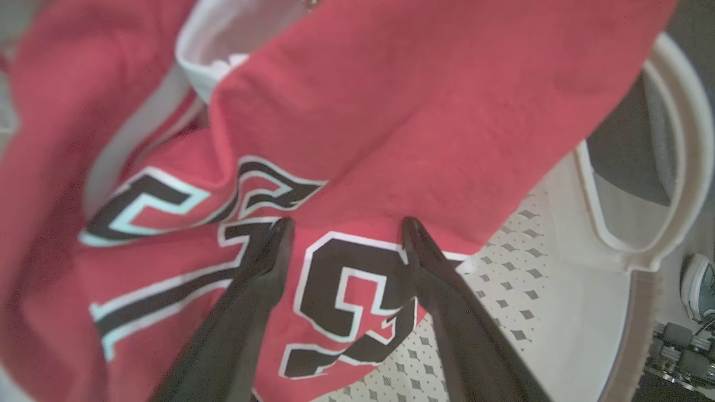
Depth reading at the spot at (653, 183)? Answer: 22.3 cm from the camera.
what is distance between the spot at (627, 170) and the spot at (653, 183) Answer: I'd say 2.2 cm.
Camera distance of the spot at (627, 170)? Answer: The depth is 23.6 cm.
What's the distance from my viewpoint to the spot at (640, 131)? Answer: The camera is 20.9 cm from the spot at (640, 131).
